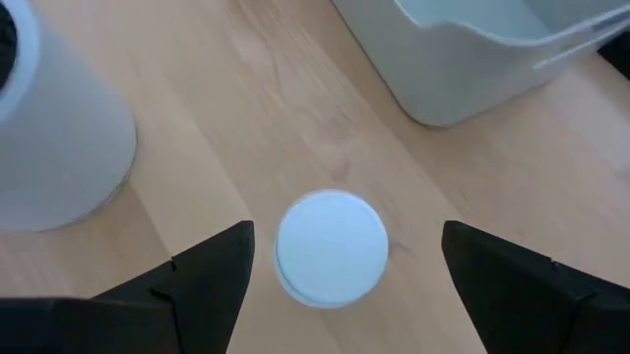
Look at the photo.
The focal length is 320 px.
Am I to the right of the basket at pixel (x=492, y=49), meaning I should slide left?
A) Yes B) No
B)
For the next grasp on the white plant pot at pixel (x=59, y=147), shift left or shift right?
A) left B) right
A)
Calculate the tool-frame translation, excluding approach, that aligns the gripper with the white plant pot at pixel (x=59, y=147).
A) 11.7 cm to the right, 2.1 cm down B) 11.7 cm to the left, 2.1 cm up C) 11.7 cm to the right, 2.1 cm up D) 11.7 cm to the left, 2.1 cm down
B)
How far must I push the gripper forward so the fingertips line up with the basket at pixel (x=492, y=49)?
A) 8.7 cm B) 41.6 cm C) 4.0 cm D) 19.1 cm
C)
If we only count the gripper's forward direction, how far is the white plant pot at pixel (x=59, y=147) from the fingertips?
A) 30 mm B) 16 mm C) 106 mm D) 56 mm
A)
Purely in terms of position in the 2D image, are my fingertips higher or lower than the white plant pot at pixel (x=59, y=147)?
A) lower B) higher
A)
